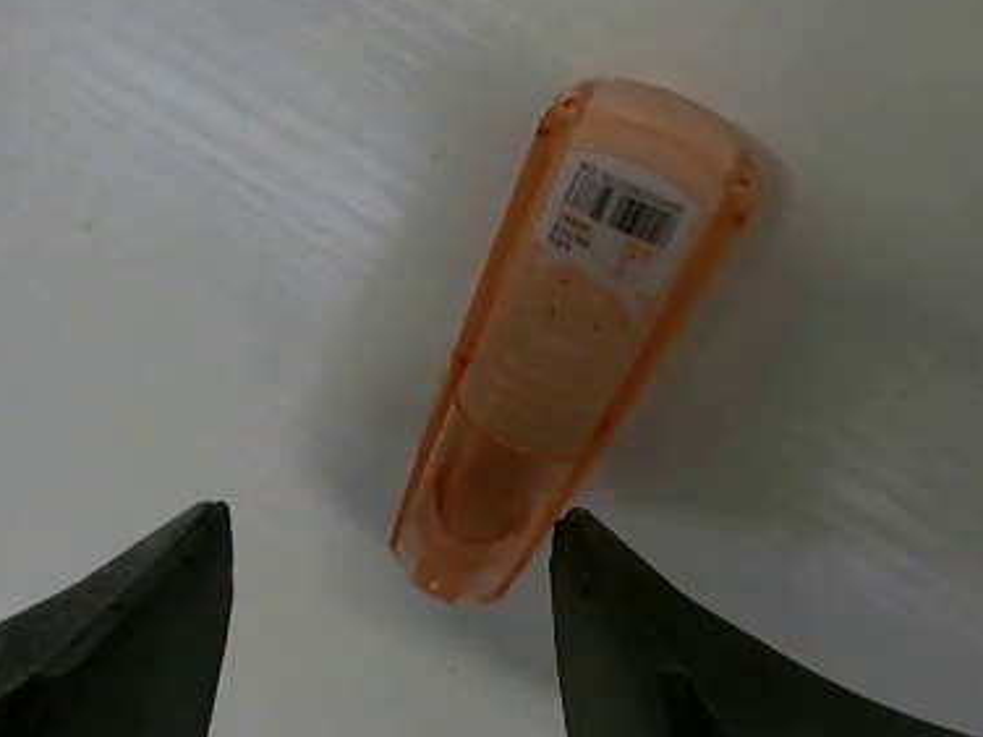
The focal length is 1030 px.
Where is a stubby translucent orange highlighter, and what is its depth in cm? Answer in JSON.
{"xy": [576, 333], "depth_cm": 12.8}
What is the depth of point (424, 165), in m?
0.136
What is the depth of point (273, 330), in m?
0.157
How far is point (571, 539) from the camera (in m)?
0.128
